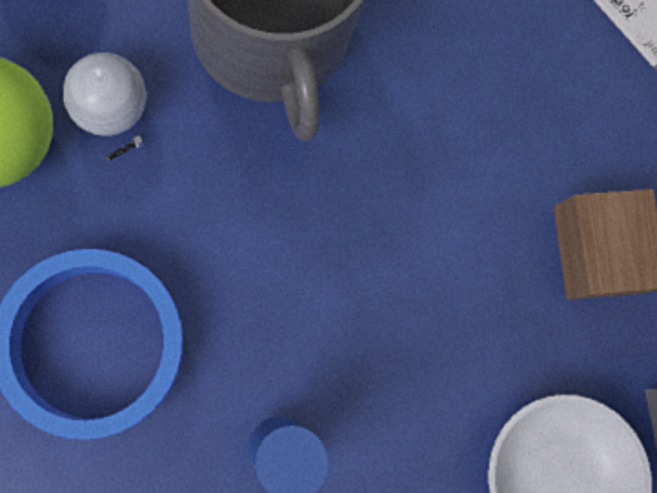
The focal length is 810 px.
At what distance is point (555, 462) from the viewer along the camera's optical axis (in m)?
0.434

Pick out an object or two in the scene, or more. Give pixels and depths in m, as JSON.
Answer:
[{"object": "block", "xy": [610, 244], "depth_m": 0.432}, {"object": "ball", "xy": [104, 93], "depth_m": 0.396}, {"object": "bowl", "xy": [570, 481], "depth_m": 0.434}]

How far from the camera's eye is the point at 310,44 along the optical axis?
381mm

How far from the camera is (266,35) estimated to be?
14.49 inches

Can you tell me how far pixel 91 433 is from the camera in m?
0.386

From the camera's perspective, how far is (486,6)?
18.76 inches

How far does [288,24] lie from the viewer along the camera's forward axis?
0.455m

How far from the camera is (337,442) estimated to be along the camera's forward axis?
1.394 ft

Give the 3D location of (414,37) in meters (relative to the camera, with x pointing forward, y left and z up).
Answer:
(0.468, -0.048, 0.120)

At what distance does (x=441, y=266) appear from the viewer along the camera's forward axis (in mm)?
448
